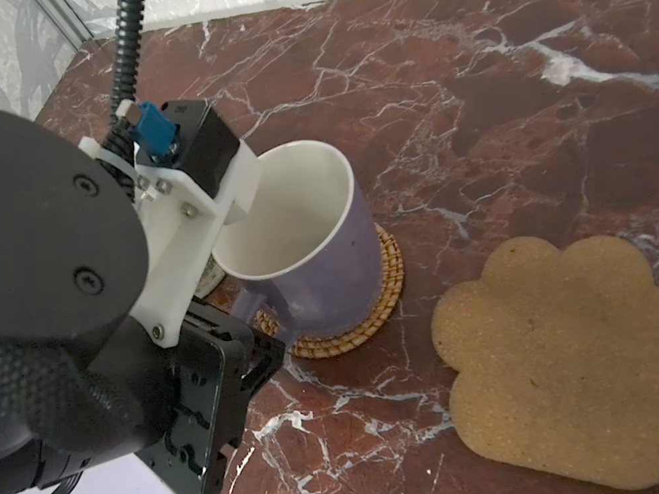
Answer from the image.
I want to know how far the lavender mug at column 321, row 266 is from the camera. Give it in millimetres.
234 millimetres
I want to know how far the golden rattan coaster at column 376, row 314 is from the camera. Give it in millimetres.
304 millimetres
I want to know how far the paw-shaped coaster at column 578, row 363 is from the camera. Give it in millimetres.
262 millimetres
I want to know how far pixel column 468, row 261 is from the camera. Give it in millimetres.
312 millimetres
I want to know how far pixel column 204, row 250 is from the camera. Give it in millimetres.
181 millimetres
